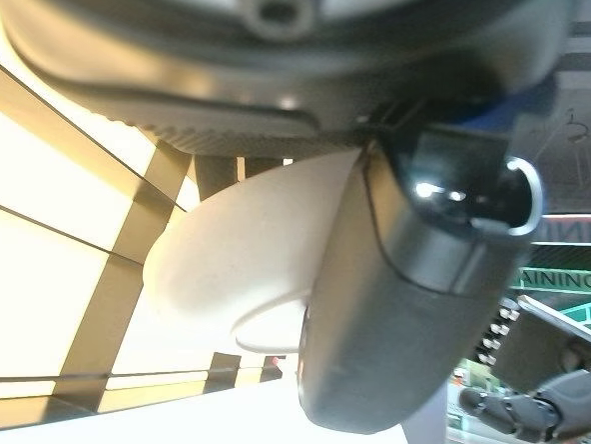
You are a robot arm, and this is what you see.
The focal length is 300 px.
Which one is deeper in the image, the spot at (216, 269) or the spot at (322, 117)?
the spot at (216, 269)
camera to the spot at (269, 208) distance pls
77 millimeters
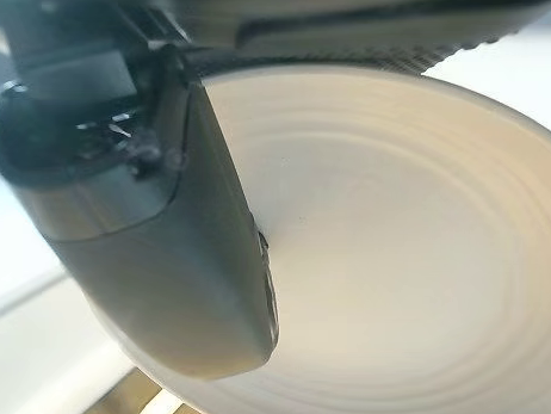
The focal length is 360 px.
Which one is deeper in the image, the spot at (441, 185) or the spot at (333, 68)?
the spot at (441, 185)
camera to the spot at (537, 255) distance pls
121 millimeters
